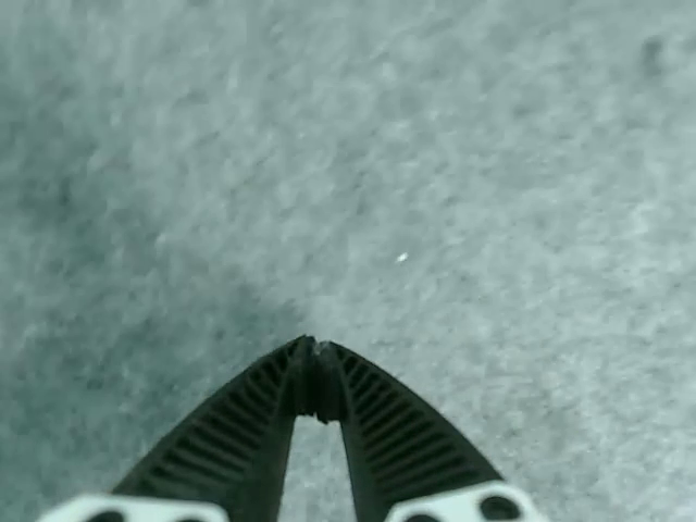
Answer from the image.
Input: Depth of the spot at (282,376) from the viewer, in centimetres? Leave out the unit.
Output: 10.6
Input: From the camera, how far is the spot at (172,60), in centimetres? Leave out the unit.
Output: 13.6
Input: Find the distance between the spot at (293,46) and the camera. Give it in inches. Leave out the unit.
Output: 5.2
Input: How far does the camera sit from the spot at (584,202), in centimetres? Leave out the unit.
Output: 13.6
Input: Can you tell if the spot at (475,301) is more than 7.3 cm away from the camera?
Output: Yes.
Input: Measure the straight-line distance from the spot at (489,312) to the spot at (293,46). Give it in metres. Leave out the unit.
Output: 0.092
